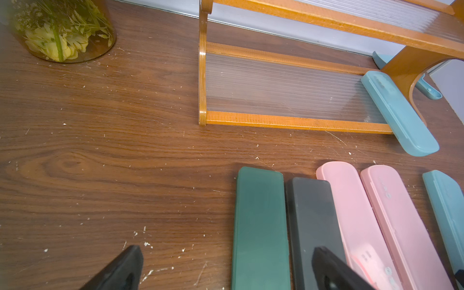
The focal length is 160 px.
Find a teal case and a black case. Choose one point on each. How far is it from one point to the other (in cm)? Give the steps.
Teal case: at (260, 258), depth ≈ 19.9 cm
Black case: at (313, 221), depth ≈ 23.2 cm
Difference across the image ≈ 8.7 cm
Depth difference = 23.2 − 19.9 = 3.3 cm
Straight-line distance = √(difference across the image² + depth difference²) = √(8.7² + 3.3²) = 9.3 cm
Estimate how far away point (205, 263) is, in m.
0.21
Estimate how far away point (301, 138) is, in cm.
32.3
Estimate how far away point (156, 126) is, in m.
0.27
